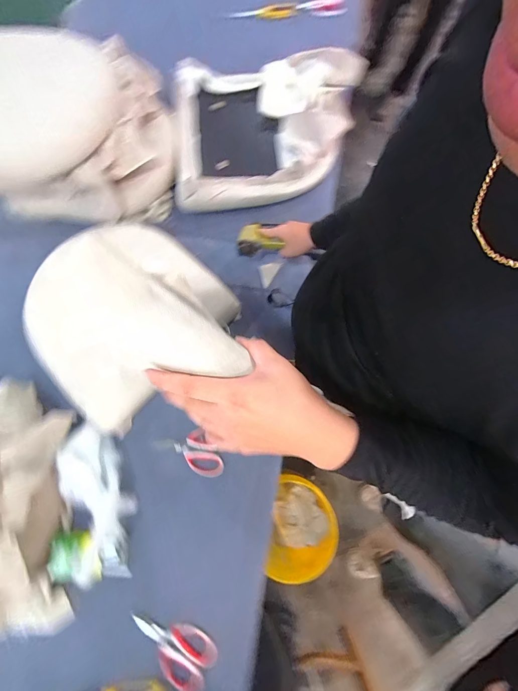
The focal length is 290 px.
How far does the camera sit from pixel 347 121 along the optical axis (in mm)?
787

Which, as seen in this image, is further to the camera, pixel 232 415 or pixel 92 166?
pixel 92 166

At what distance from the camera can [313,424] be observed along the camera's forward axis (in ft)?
0.88

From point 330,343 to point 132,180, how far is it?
72.2 centimetres

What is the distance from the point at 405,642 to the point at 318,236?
160.0 centimetres

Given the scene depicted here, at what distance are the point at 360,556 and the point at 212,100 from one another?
177.6 cm

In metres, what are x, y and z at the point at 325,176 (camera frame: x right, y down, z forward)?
(0.187, -0.476, 0.823)

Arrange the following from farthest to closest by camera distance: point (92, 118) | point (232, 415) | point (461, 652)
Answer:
point (92, 118) → point (461, 652) → point (232, 415)

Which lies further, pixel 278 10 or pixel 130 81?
pixel 278 10

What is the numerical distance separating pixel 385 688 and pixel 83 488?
1.34 m

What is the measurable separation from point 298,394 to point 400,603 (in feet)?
3.29

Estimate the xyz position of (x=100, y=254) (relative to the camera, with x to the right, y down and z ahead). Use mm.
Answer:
(-404, -231, 746)

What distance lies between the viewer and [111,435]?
2.294 ft

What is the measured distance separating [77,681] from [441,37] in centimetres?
273.9

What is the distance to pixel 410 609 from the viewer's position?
32.63 inches

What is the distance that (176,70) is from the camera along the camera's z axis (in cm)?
84.7

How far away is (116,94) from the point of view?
754 mm

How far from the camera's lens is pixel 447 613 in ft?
2.57

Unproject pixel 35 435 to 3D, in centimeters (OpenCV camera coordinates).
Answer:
(-46.7, 18.9, 61.2)

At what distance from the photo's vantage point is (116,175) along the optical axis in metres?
0.75

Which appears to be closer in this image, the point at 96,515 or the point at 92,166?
the point at 96,515

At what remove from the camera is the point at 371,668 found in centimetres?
110.7

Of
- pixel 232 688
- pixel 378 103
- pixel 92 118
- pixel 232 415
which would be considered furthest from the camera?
pixel 378 103
